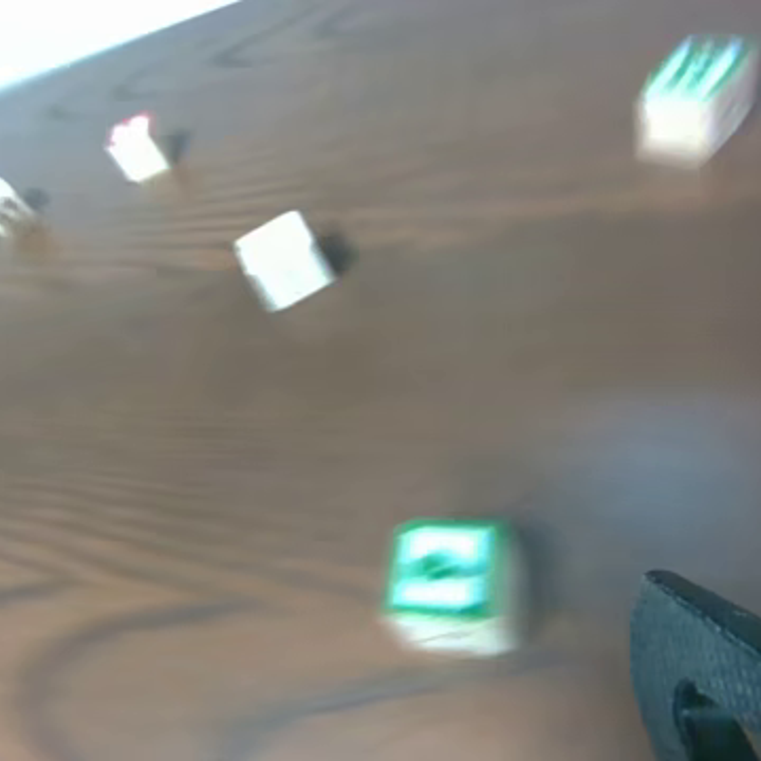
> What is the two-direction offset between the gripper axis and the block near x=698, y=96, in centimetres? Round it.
right: 16 cm, up: 6 cm
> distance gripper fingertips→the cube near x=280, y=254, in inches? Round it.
roughly 9 in
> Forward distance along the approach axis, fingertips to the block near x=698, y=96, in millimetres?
roughly 218 mm
